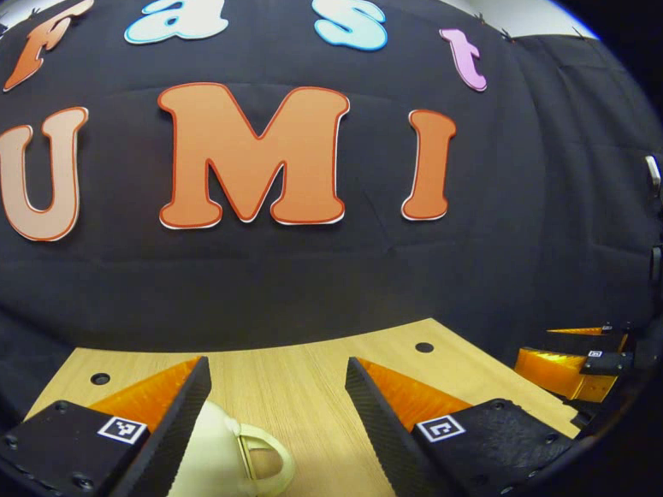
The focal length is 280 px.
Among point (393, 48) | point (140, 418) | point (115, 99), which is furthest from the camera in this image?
point (393, 48)

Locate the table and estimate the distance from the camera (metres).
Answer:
[312, 409], 0.414 metres

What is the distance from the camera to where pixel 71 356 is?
1.295ft

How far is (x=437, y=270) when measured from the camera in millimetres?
673

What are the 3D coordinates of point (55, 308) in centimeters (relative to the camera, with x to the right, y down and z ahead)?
(-62.3, 16.9, 37.3)

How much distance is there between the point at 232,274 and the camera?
0.476 m

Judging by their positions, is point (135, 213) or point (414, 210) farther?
point (414, 210)

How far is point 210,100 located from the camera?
0.338m

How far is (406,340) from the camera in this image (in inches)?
25.65

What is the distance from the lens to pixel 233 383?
46.7 cm

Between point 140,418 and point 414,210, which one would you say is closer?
point 140,418

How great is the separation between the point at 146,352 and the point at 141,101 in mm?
602

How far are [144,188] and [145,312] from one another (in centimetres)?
27.8

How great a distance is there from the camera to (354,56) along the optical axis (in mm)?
395

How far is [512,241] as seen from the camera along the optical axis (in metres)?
0.753

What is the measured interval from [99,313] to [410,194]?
2.362ft

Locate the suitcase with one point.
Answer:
(210, 478)

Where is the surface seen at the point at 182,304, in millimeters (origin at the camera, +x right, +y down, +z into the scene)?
(-282, 127, 461)

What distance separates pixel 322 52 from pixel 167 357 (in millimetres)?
783
